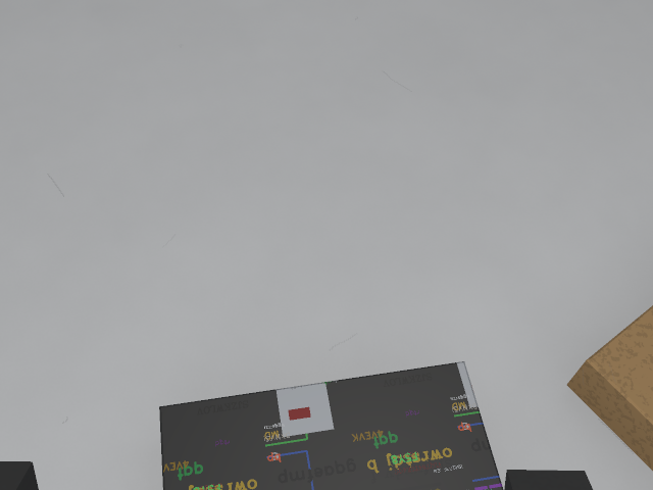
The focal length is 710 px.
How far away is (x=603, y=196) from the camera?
35.3 cm

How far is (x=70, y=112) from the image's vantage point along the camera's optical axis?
14.69 inches

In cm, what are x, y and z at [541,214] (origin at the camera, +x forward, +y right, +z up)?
(34.5, 10.4, 1.5)

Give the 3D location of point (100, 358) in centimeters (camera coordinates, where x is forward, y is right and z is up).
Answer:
(29.6, -9.4, -4.8)

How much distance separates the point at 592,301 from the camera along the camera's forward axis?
0.319m

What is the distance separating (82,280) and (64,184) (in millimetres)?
57

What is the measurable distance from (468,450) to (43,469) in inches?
6.29

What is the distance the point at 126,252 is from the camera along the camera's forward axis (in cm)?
32.6

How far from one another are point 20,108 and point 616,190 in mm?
309

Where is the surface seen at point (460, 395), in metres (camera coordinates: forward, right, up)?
(0.261, 0.049, -0.055)

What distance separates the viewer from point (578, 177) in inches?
14.14

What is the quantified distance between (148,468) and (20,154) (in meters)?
0.178

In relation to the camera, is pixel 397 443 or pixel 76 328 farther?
pixel 76 328

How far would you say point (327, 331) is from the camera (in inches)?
12.07

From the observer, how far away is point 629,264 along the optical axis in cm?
33.1

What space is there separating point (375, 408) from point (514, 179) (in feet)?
0.511

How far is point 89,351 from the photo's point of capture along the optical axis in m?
0.298

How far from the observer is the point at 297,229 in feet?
1.102

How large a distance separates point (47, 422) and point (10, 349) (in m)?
0.038
